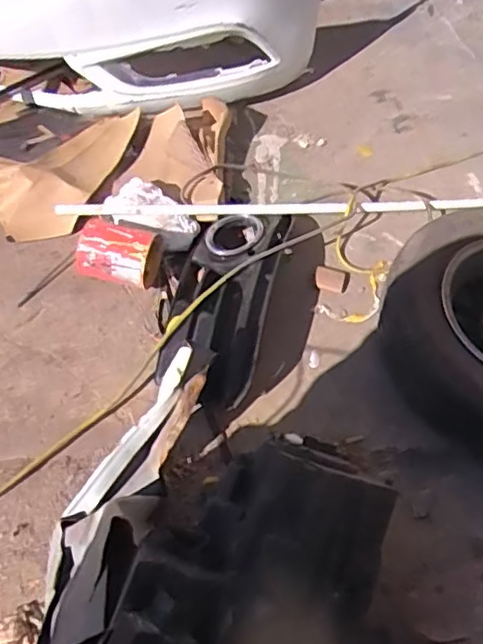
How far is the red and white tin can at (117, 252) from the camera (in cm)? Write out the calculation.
Edges: (76, 242), (161, 262)
Physical span ≈ 16.6 cm
Span in pixels = √((161 − 76)² + (262 − 242)²) = 87 px
Focal length ≈ 590 px
Depth = focal length × physical span ÷ span in pixels = 590 × 16.6 ÷ 87 = 112.6 cm
